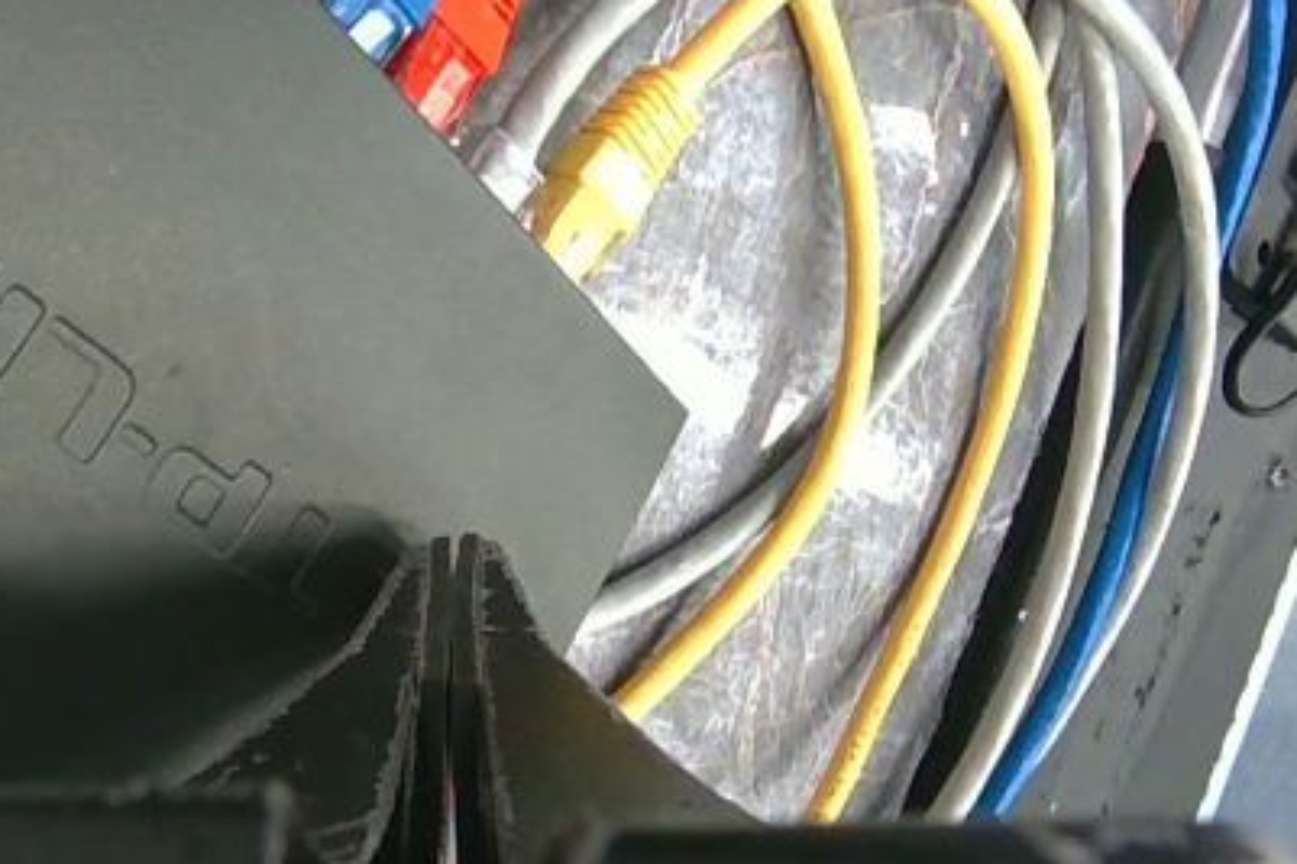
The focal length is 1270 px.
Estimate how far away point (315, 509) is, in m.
0.14
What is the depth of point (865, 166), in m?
0.22
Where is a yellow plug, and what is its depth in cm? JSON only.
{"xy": [599, 182], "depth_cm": 16.9}
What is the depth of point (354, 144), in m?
0.13
